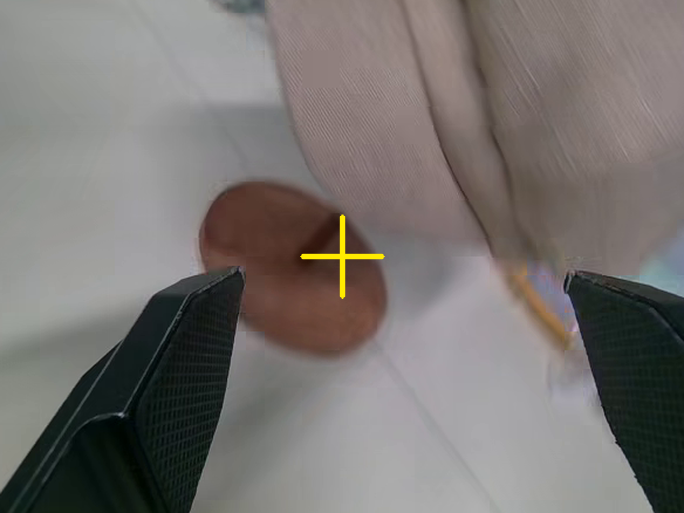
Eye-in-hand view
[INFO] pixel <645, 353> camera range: 7.8 cm
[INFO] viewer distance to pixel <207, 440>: 8.4 cm
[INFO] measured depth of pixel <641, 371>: 8.0 cm
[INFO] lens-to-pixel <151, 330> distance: 7.1 cm
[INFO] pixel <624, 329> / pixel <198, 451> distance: 8.0 cm
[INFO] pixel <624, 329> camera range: 8.5 cm
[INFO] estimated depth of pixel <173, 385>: 7.0 cm
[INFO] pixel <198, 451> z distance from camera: 8.0 cm
